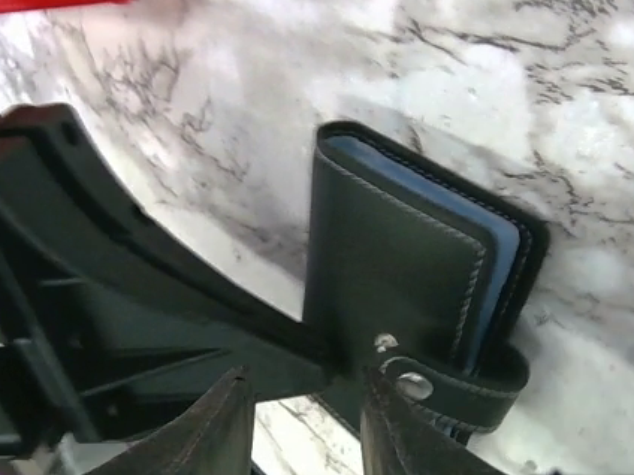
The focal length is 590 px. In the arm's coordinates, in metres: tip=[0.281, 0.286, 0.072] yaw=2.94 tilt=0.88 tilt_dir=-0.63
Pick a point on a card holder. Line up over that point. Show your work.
Card holder: pixel (425, 262)
Going straight down, the gripper lands at: (405, 323)
Error right in the image ≈ 0.006 m
Error up in the image ≈ 0.023 m
Image right, in the arm's axes = (cos(yaw), sin(yaw)) = (cos(2.94), sin(2.94)) = (-0.980, 0.200)
Image up, in the arm's axes = (-sin(yaw), cos(yaw)) = (-0.200, -0.980)
Move = error right × image right + error up × image up = 0.006 × (-0.980, 0.200) + 0.023 × (-0.200, -0.980) = (-0.010, -0.021) m
Goal = tip + move = (0.281, 0.286) + (-0.010, -0.021) = (0.271, 0.265) m
Length of the move = √((-0.010)² + (-0.021)²) = 0.023 m
Lined up to begin with (within 0.02 m)? 0.023 ≥ 0.02, so no
